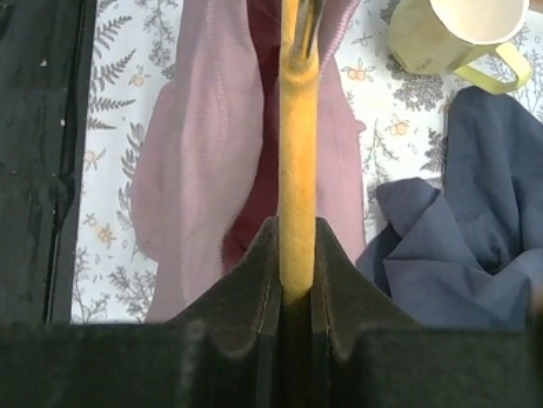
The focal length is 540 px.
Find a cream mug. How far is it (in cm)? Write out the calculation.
Pixel: (460, 18)
Opposite edges: (392, 17), (524, 17)
Span in pixels = 524 - 392 = 132 px
True span: about 10.6 cm
Depth = focal length * true span / span in pixels = 540 * 10.6 / 132 = 43.4 cm
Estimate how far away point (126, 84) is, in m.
0.447
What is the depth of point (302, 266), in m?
0.097
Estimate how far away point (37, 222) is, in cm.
42.0
